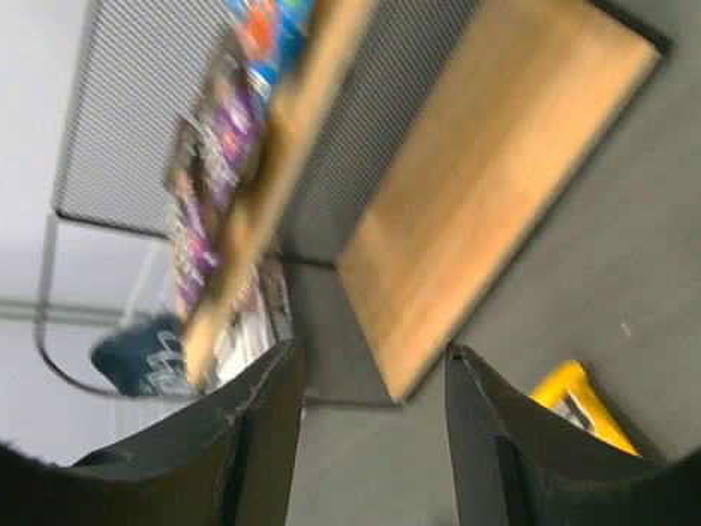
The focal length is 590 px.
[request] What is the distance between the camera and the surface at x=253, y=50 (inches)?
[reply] Somewhere near 11 inches.
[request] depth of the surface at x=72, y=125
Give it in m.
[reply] The depth is 0.39 metres.
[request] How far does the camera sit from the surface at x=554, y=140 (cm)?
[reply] Its depth is about 33 centimetres.
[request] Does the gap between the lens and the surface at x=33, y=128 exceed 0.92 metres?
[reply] No
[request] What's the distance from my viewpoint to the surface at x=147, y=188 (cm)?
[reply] The surface at x=147, y=188 sits about 43 centimetres away.
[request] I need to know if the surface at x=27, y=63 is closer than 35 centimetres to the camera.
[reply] No
